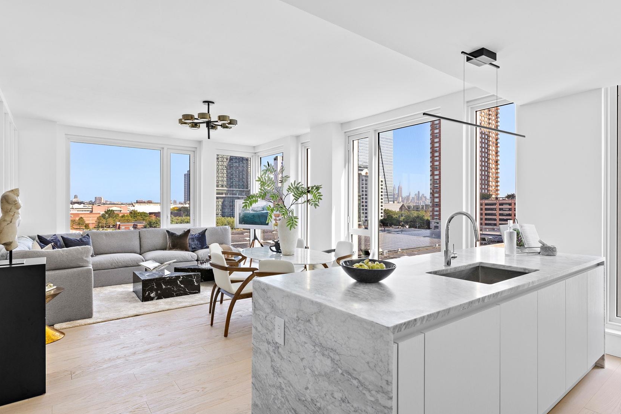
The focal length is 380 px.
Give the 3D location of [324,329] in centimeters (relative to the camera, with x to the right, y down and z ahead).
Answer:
(6, 50, 152)

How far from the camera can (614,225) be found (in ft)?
10.2

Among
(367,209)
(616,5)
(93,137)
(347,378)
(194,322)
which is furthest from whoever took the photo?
(93,137)

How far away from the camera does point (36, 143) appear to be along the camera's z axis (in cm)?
611

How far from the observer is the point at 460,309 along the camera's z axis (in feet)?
4.95

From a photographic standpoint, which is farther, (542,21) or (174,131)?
(174,131)

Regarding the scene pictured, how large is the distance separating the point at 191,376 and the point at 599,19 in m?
3.42

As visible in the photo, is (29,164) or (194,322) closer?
(194,322)

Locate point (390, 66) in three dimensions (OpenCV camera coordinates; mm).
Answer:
(771, -1334, 3572)

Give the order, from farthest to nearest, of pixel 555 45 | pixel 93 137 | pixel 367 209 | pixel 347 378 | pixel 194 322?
pixel 93 137 > pixel 367 209 > pixel 194 322 > pixel 555 45 > pixel 347 378

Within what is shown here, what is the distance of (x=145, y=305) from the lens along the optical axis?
4647mm

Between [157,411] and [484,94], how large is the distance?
13.6ft

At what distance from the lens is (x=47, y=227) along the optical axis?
247 inches

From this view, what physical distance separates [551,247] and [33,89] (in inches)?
221

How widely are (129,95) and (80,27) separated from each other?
1.86 m

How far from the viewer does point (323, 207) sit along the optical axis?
6.16 metres

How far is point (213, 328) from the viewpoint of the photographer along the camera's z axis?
3813mm

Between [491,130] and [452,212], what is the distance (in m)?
1.73

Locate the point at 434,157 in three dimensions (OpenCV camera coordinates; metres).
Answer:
(1.59, -0.63, 4.75)

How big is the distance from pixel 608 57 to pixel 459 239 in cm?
235

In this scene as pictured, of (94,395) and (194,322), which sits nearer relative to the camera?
(94,395)

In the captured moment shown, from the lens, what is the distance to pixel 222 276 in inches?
144

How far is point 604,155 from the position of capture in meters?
3.13
